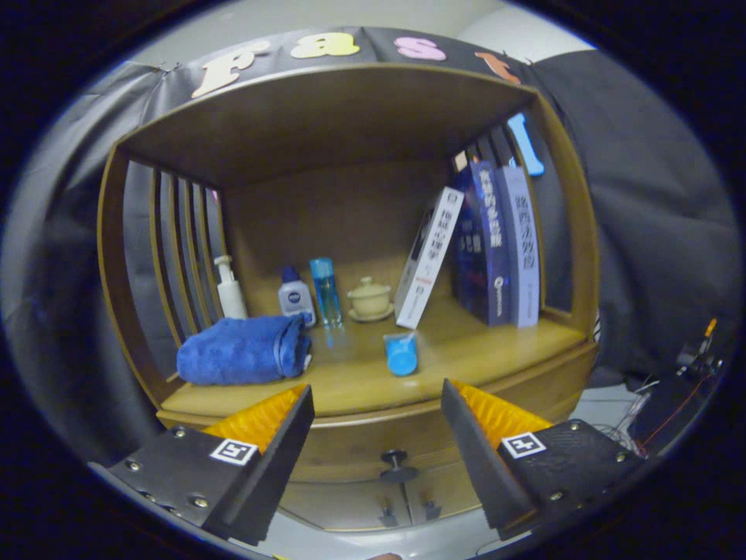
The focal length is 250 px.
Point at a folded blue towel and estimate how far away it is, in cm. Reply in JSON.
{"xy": [240, 350], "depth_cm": 25.3}
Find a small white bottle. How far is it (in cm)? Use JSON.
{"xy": [295, 295], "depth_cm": 45.7}
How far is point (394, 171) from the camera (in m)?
0.509
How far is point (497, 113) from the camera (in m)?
0.262
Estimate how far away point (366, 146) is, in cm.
39.7
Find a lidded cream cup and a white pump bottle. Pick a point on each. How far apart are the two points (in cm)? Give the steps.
Lidded cream cup: pixel (370, 299), depth ≈ 43.6 cm
White pump bottle: pixel (229, 289), depth ≈ 41.0 cm
Offset in the image plane ≈ 25.8 cm
Depth offset = 43.6 - 41.0 = 2.6 cm
Straight-line distance = √(offset in the image plane² + depth offset²) = √(25.8² + 2.6²) = 25.9 cm
